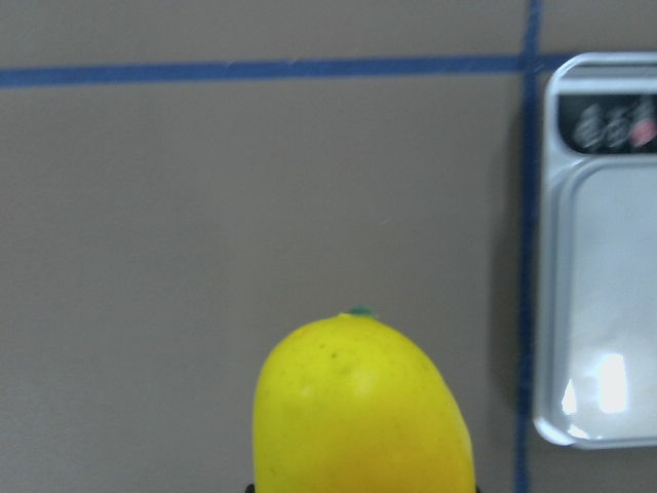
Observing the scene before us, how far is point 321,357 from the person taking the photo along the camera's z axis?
12.8cm

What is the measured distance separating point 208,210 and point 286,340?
14.5 cm

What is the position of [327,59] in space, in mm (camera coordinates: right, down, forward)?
(0, -105, 264)

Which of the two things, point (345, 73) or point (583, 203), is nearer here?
point (583, 203)

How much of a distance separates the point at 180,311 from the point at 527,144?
0.219 metres

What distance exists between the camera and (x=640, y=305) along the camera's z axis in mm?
244

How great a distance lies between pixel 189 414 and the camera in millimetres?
276

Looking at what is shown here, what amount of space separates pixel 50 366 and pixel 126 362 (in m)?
0.043

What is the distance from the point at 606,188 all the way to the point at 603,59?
0.231 ft

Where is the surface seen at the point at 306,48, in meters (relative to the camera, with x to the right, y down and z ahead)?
(-0.012, -0.110, 0.263)

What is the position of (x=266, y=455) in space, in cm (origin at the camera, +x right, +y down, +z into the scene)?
(-1.7, 5.5, 12.8)

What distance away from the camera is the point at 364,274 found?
0.273 metres

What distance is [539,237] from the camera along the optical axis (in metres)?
0.272

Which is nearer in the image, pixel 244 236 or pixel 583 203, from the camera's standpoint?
pixel 583 203

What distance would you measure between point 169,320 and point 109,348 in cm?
3.8

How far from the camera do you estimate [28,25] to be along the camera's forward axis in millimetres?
254

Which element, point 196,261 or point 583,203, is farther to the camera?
point 196,261

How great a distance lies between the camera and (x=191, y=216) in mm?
267

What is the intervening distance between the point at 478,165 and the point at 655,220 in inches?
3.61

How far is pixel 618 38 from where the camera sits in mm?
269

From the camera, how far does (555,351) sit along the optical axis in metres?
0.246
